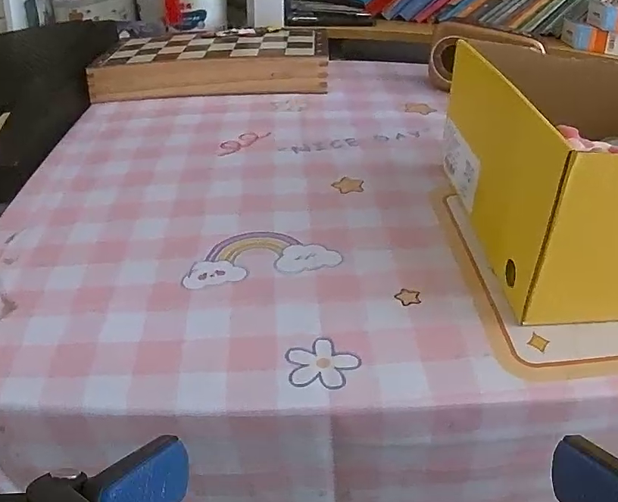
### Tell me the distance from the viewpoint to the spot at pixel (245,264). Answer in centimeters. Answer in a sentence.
The camera's distance to the spot at pixel (245,264) comes out to 37.5 cm.

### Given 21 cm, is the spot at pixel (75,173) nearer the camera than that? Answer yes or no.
no

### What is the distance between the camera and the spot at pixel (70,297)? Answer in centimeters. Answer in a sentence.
From where the picture was taken, the spot at pixel (70,297) is about 34.9 cm away.

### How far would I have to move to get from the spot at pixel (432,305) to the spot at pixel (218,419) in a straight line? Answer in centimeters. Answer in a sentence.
Going straight from the spot at pixel (432,305) to the spot at pixel (218,419) covers 14.8 cm.

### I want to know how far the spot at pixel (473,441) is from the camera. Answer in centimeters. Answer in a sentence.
Along the camera's viewing axis, the spot at pixel (473,441) is 29.0 cm out.

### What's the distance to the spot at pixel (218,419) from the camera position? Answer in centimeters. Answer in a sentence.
From the lens, the spot at pixel (218,419) is about 27.8 cm away.

